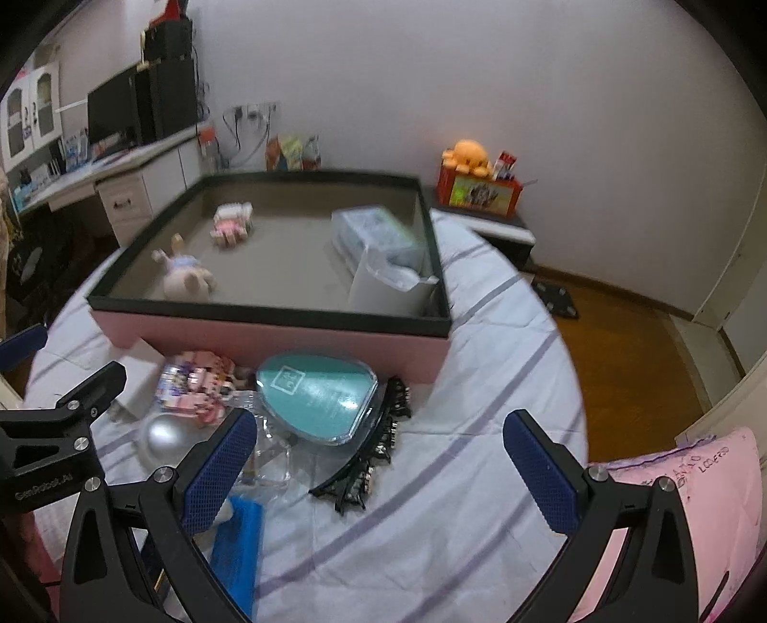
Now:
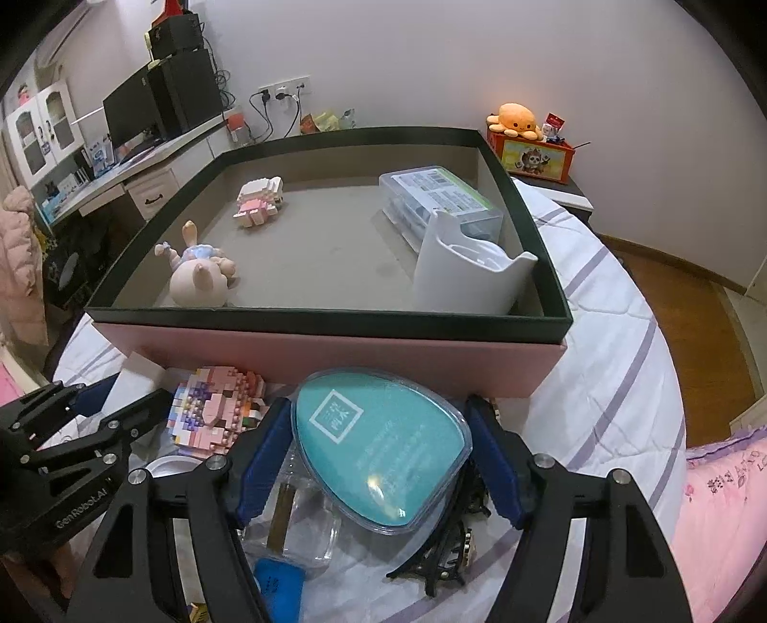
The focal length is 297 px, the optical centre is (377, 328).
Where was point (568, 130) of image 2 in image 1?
[519, 168]
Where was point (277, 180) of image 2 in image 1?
[248, 207]
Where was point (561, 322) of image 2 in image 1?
[444, 322]
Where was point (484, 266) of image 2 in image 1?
[398, 286]
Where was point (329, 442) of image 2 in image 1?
[285, 395]
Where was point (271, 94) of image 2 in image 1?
[244, 112]
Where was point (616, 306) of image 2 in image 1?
[517, 321]
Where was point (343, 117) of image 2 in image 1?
[308, 144]
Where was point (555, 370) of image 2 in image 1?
[451, 362]
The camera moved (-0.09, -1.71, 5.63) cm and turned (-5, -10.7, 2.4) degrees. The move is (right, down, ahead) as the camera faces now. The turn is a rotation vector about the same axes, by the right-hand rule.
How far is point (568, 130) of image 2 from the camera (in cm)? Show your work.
Same point in image 1: (519, 168)
Lens distortion: too large to triangulate
Depth ≈ 84.9 cm
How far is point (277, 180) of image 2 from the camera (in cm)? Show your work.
Same point in image 1: (248, 207)
Lens distortion: too large to triangulate
Depth ≈ 24.3 cm
